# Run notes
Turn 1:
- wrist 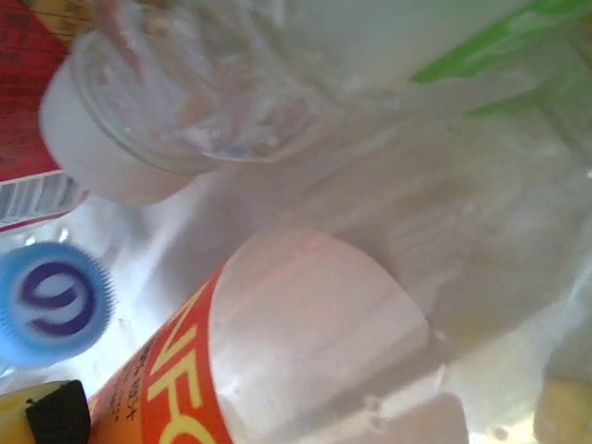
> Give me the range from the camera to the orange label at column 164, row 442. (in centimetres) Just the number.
8.0
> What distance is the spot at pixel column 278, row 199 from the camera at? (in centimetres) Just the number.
11.6
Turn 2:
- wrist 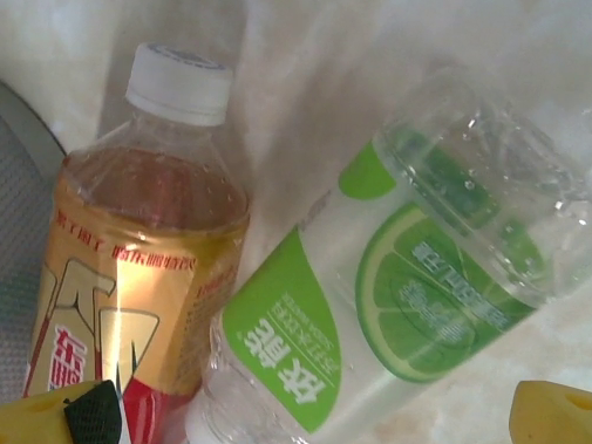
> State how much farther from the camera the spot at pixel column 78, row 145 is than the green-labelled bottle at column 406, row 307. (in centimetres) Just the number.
11.7
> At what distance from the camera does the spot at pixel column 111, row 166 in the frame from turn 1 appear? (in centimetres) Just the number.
8.8
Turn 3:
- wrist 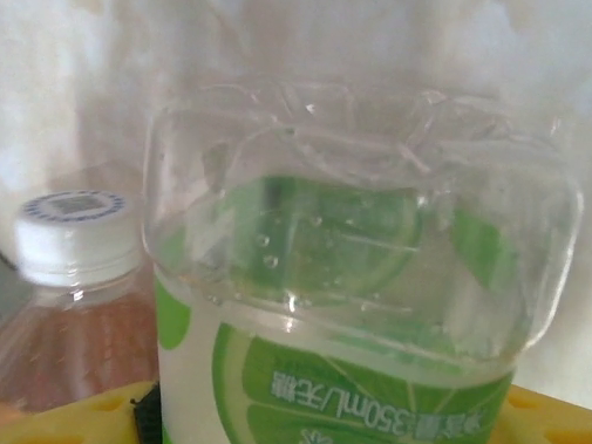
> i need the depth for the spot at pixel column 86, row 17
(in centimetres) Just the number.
14.9
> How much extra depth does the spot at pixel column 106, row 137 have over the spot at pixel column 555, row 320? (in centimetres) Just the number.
5.9
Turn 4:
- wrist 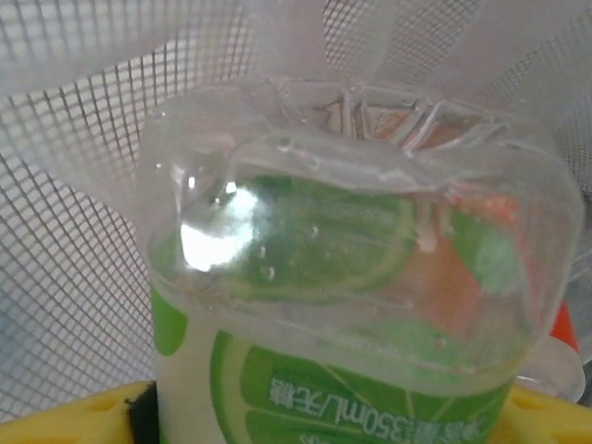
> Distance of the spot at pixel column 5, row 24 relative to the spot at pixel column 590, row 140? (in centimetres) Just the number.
23.0
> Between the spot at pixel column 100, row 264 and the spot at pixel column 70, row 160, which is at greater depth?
spot at pixel column 100, row 264
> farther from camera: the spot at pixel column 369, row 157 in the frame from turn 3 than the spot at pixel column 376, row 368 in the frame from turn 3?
yes
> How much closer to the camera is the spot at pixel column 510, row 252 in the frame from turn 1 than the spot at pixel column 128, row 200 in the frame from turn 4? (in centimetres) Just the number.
3.4
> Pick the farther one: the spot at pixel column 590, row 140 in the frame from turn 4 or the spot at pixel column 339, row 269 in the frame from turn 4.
spot at pixel column 590, row 140 in the frame from turn 4
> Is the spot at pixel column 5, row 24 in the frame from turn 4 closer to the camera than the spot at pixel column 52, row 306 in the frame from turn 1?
yes
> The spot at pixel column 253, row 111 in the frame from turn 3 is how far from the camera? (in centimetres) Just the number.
12.7
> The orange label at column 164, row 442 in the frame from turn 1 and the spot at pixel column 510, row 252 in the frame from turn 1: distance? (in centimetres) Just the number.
7.3
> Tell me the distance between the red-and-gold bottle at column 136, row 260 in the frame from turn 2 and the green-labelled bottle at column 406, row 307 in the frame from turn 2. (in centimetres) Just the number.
8.0
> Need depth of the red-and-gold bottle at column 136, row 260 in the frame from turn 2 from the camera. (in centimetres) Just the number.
13.7
